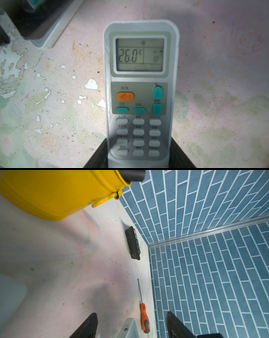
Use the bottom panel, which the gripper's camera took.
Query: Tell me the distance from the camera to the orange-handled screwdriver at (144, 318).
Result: It's roughly 0.381 m from the lens.
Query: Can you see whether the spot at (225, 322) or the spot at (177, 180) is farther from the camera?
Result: Probably the spot at (225, 322).
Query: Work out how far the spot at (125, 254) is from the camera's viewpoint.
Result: Approximately 0.344 m.
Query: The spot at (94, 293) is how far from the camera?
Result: Its depth is about 0.187 m.
